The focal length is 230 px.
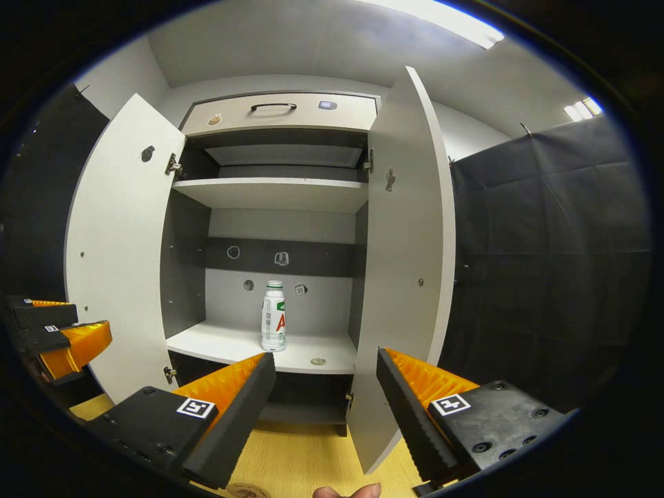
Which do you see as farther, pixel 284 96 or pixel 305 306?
pixel 305 306

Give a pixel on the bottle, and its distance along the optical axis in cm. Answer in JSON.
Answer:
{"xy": [272, 316], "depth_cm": 50.8}

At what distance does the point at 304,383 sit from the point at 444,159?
765mm

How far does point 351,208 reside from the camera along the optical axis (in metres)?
0.675

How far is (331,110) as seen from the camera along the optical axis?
45.8cm

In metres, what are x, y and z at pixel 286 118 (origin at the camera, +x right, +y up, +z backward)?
(-0.105, 0.360, -0.442)

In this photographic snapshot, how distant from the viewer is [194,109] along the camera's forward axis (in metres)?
0.418

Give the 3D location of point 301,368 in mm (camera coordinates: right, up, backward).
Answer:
(-65, -300, -422)

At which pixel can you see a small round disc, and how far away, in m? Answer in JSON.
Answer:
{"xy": [317, 361], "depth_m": 0.466}

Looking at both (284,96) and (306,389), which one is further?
(306,389)

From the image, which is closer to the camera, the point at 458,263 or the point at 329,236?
the point at 329,236

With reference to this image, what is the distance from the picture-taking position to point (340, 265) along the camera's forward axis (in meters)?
0.729

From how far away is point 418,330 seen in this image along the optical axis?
0.672 ft

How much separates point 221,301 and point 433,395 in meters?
0.741

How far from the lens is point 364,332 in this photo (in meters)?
0.403

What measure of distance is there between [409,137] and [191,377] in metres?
0.835

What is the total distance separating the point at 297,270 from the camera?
2.333 ft

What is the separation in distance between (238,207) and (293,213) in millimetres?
186

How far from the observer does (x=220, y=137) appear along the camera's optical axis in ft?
1.499
